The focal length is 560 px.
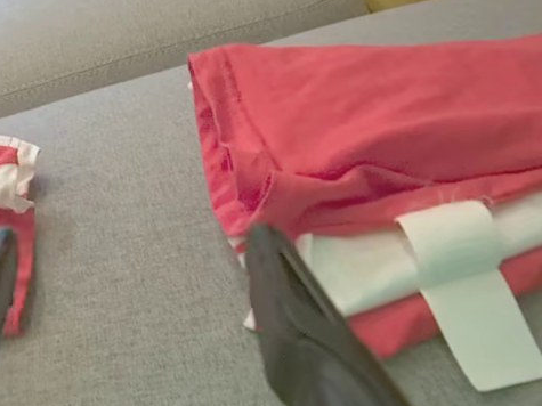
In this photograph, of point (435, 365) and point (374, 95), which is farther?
point (374, 95)

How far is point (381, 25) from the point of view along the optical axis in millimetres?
425

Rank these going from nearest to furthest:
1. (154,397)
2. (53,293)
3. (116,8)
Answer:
(154,397)
(53,293)
(116,8)

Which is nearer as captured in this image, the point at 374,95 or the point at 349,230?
the point at 349,230

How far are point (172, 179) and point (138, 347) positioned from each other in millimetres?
98

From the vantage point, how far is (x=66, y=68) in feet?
1.721

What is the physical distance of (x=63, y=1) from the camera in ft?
1.982

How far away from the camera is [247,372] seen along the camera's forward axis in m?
0.184

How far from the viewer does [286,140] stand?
0.212 m

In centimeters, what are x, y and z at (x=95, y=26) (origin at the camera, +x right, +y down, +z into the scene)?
(-17.7, -18.3, 55.4)

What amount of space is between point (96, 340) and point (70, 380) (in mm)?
18

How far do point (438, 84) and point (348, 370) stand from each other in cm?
18.0

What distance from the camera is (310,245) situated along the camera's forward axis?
0.192 meters

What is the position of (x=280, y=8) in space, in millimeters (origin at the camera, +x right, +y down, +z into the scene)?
(8, -190, 566)

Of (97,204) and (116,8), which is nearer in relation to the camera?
(97,204)

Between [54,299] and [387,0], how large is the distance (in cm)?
50.7

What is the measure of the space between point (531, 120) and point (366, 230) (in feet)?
0.222

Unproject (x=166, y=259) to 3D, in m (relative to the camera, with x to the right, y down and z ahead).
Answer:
(-0.042, 0.023, 0.224)

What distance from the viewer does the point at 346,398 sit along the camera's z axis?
0.250 feet

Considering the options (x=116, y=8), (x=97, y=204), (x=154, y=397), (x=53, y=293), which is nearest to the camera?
(x=154, y=397)

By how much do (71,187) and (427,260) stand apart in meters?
0.169

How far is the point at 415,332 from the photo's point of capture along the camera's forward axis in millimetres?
186

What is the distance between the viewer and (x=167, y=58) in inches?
21.27
